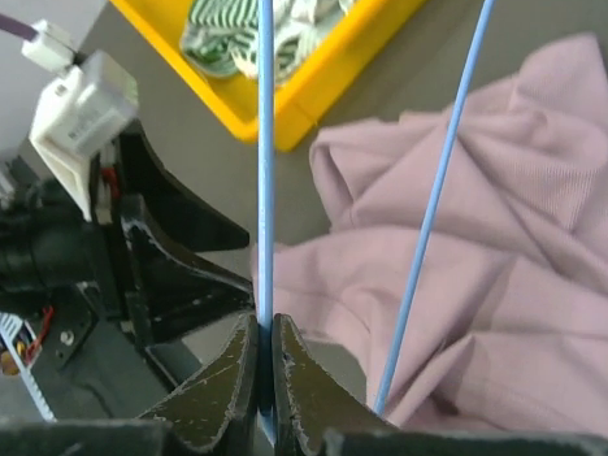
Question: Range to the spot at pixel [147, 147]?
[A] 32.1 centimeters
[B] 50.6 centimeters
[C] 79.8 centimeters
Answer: [A] 32.1 centimeters

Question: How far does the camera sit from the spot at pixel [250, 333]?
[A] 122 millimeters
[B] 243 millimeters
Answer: [A] 122 millimeters

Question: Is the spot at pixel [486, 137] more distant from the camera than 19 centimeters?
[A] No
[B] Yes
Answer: [B] Yes

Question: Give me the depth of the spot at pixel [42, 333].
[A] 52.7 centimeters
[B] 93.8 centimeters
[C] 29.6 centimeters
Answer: [A] 52.7 centimeters

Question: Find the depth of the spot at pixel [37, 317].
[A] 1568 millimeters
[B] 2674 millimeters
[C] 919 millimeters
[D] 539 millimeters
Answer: [D] 539 millimeters

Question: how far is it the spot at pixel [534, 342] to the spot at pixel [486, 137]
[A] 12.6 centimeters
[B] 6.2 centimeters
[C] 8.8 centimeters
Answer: [A] 12.6 centimeters

